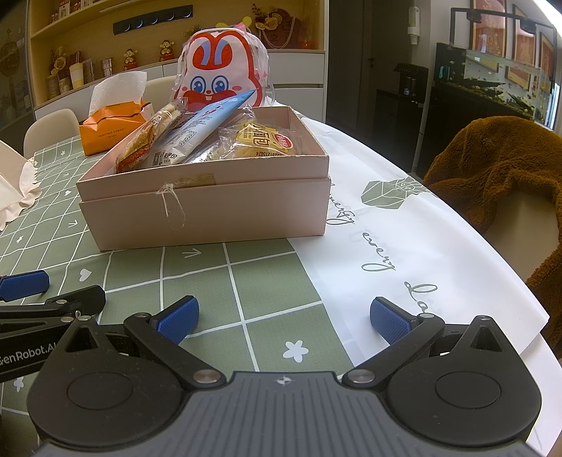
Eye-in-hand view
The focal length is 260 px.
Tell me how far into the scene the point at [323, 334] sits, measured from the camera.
Depth: 0.139 meters.
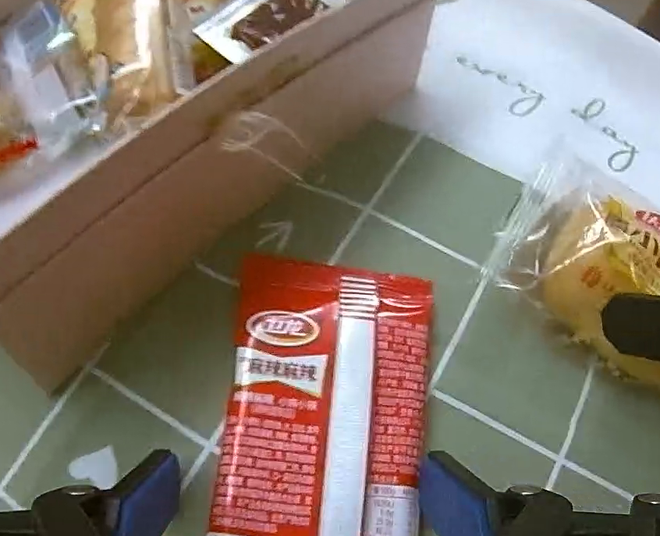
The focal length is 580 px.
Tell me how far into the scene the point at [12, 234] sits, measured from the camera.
Depth: 0.121 meters.
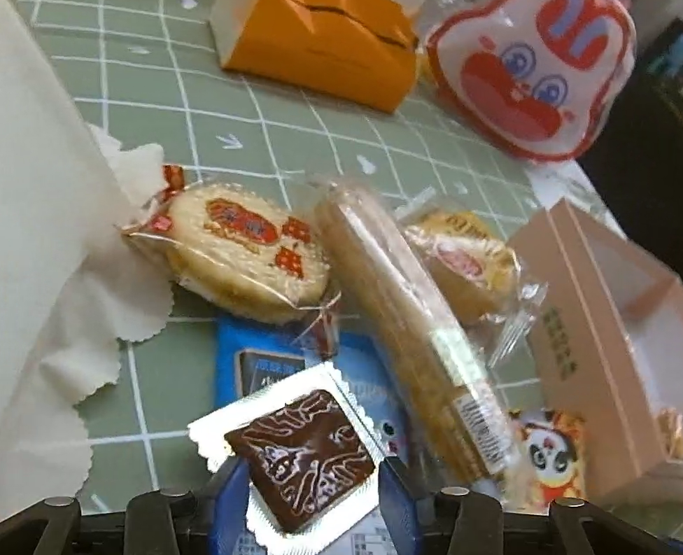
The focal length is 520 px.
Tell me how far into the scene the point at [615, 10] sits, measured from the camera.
Depth: 0.418 meters.
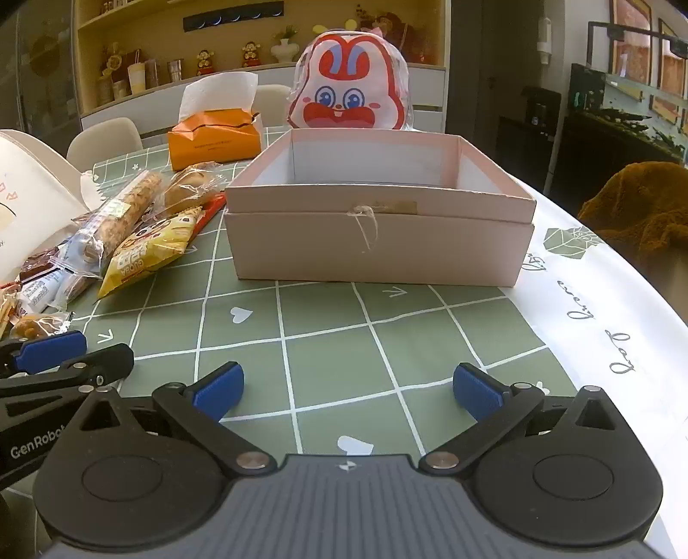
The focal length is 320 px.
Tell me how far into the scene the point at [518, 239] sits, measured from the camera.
Depth: 0.188 meters.
